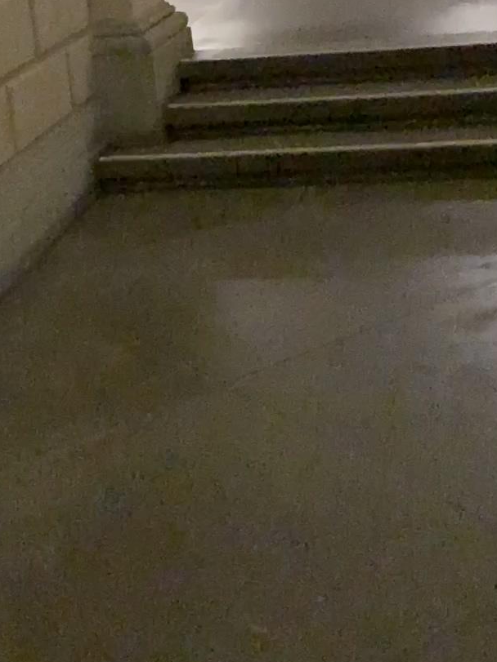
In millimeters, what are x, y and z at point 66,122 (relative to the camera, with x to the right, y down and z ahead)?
(-695, -791, 4893)

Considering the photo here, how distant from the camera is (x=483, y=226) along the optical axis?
4401mm

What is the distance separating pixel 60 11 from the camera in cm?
486

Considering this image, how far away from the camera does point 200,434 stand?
10.4ft

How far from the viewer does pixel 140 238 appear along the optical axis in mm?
4588

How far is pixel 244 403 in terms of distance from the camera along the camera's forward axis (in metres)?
3.30

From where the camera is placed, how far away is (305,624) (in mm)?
2416

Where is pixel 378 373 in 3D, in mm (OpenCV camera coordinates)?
(335, 106, 3396)

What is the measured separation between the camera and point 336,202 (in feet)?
15.7

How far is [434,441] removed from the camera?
9.92 feet

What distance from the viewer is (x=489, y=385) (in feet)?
10.7

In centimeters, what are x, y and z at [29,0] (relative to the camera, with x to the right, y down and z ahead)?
(-78, -117, 451)
